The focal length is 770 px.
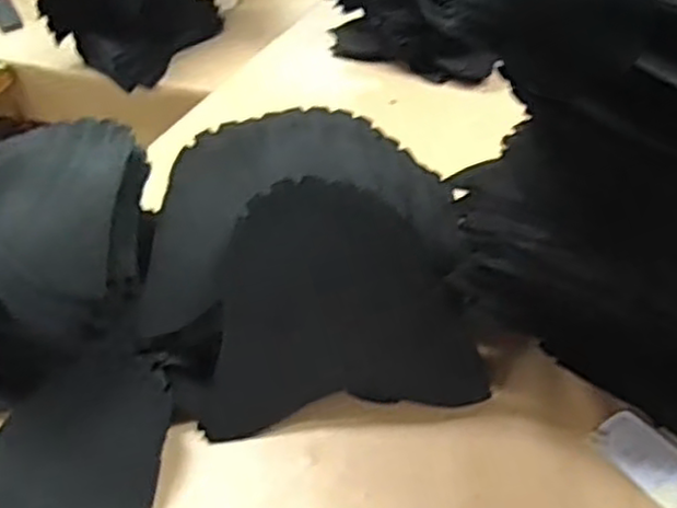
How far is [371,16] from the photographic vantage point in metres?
1.146

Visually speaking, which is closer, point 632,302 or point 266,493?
point 632,302

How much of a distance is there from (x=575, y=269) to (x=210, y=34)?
1.042 metres

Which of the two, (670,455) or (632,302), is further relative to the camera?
(670,455)

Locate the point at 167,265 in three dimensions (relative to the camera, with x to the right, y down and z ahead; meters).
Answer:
(-0.159, 0.011, 0.728)

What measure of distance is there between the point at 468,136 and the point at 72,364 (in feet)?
1.790

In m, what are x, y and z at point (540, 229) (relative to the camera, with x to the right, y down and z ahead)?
(0.157, -0.019, 0.586)

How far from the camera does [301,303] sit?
70.6 cm

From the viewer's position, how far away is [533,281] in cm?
58.8

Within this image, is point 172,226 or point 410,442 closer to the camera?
point 410,442

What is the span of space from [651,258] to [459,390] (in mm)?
252

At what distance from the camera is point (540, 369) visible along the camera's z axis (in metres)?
0.698

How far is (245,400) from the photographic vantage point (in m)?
0.696

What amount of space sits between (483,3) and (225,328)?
364mm

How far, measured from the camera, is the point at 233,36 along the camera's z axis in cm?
142.6

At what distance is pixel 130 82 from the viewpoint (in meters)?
1.283

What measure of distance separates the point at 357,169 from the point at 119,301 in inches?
9.92

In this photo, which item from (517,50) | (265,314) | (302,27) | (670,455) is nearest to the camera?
(517,50)

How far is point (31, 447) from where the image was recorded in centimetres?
70.2

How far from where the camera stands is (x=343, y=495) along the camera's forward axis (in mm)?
636

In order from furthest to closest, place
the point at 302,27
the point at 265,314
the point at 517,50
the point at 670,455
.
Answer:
the point at 302,27 > the point at 265,314 > the point at 670,455 > the point at 517,50

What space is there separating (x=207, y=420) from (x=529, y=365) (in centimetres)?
29.8

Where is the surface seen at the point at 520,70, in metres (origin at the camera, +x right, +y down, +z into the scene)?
(0.123, -0.124, 0.512)
